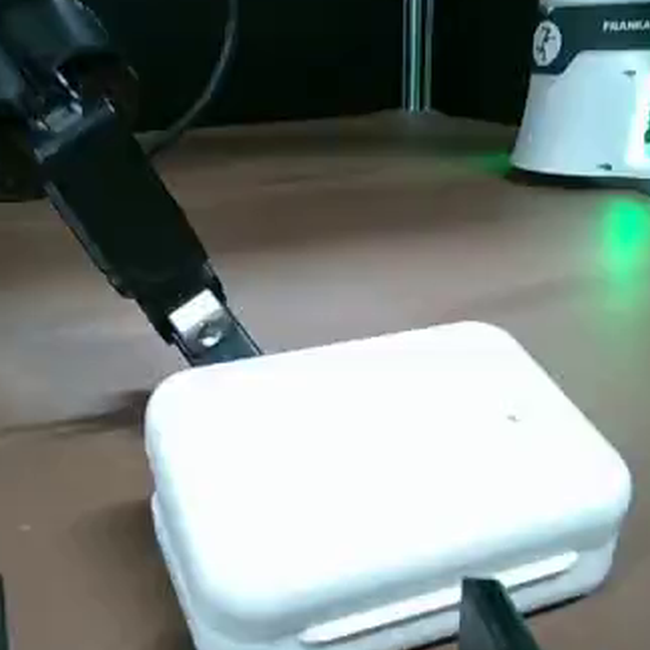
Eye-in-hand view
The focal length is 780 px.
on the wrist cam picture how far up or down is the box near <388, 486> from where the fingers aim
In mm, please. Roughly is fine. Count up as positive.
14
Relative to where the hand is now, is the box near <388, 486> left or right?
right
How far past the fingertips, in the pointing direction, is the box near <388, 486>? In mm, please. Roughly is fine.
22
